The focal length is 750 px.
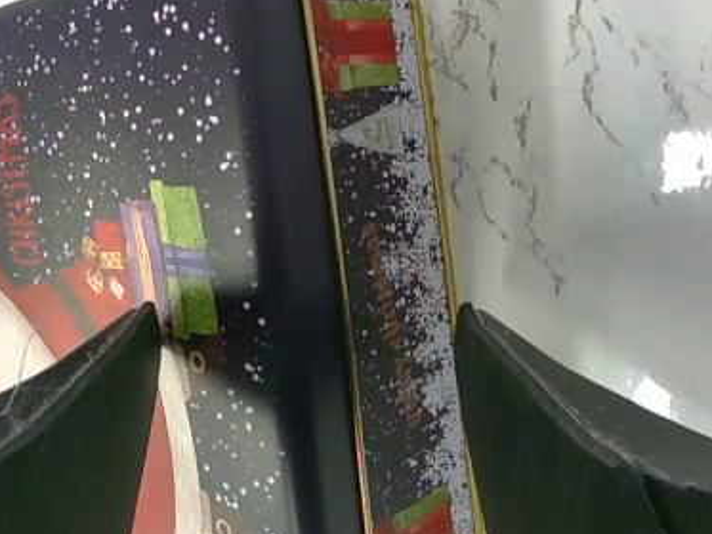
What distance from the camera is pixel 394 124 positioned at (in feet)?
0.501

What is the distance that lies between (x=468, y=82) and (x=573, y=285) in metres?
0.049

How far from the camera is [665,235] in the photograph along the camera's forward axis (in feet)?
0.458

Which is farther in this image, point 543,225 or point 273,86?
point 543,225

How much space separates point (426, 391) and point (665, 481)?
0.093 metres

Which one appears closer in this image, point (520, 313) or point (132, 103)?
point (132, 103)

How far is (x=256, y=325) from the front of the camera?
13.6cm

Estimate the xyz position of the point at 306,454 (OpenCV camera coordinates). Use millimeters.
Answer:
(-9, 34, 138)

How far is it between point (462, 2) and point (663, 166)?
0.183 feet

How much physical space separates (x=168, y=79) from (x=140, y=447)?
0.067 metres

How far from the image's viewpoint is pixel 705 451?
8.3 cm

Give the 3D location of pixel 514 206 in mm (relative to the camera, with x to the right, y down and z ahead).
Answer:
(34, -13, 162)

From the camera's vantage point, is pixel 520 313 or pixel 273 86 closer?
pixel 273 86

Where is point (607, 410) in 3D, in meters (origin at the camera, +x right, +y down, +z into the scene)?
(0.031, 0.018, 0.095)

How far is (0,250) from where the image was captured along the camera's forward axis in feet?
0.602

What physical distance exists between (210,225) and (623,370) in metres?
0.086

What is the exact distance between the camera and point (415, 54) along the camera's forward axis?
0.160 m

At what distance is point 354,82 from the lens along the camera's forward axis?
143 mm

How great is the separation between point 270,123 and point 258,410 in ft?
0.175

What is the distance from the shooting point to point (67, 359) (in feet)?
0.374

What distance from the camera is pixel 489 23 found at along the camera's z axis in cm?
15.7
